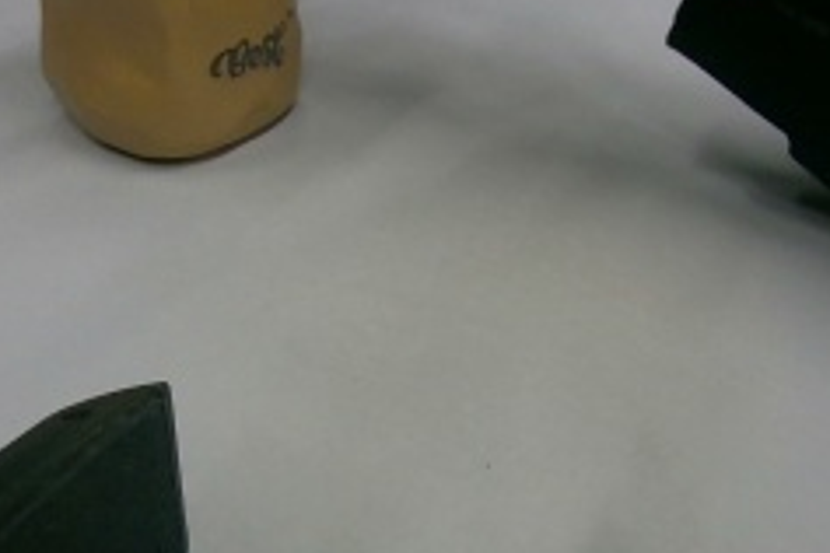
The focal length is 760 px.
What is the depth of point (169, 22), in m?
0.218
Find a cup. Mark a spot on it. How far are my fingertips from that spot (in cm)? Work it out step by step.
Where the fingertips would meet: pixel (547, 436), depth ≈ 11.4 cm
Cup: pixel (169, 54), depth ≈ 22.4 cm
Forward = object depth − fingertip depth = 22.4 − 11.4 = 11.0 cm
Right of the fingertips ≈ -10.2 cm
Down from the fingertips ≈ -10.6 cm
Straight-line distance = √(forward² + right² + down²) = √(11.0² + (-10.2)² + (-10.6)²) = 18.4 cm
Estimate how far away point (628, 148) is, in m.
0.308
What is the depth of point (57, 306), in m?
0.204
